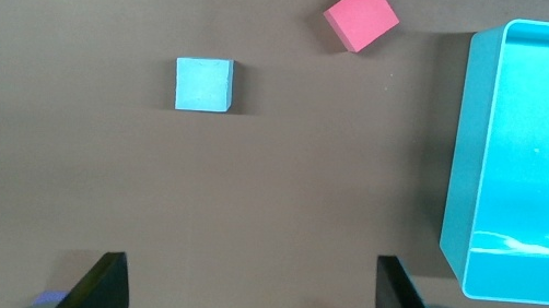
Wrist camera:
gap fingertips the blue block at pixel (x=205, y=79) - 13.8 in
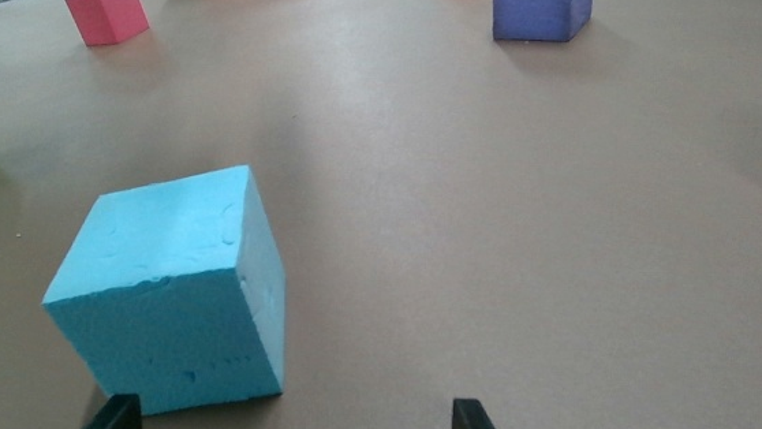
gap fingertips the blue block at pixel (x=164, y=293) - 2.2 in
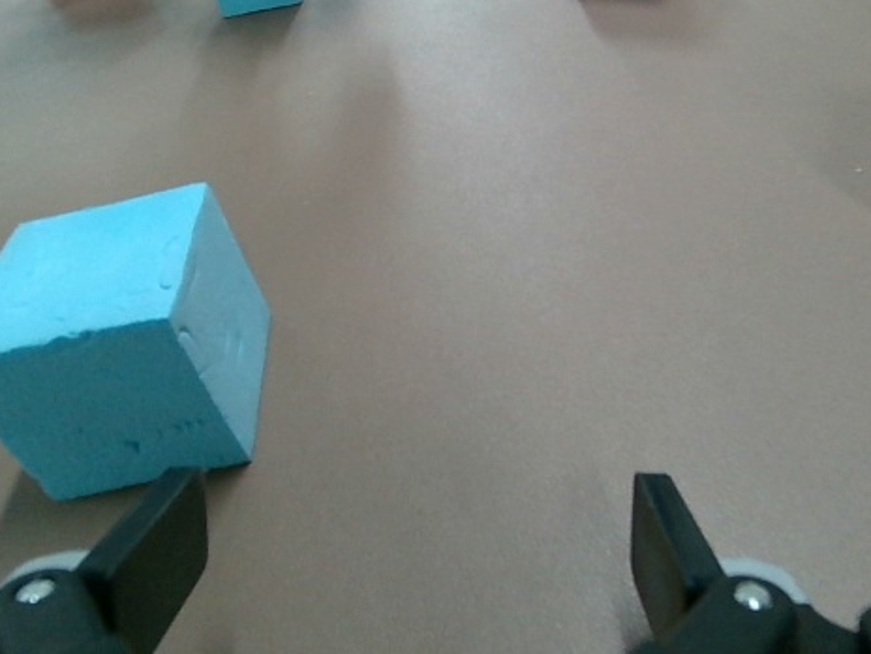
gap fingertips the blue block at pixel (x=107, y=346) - 3.4 in
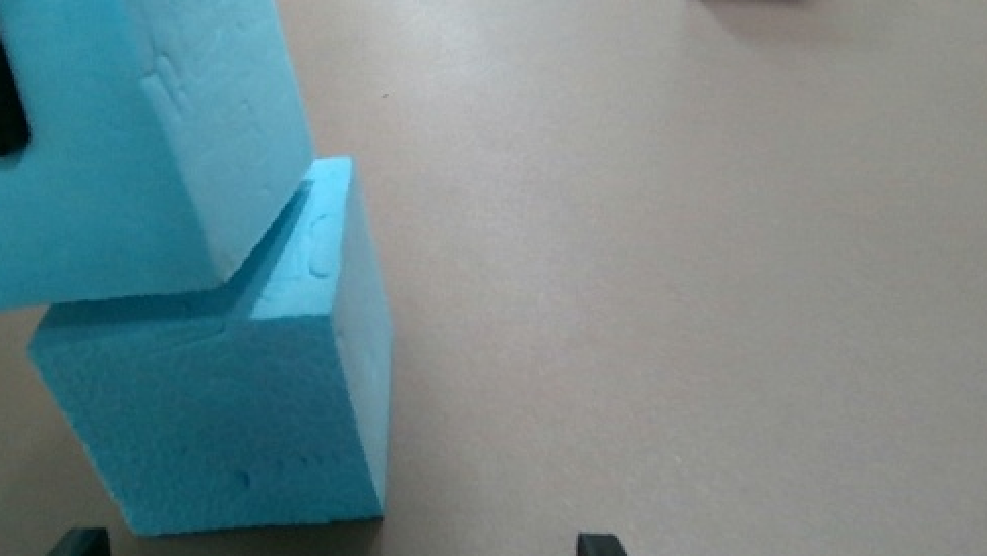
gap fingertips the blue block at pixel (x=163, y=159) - 3.5 in
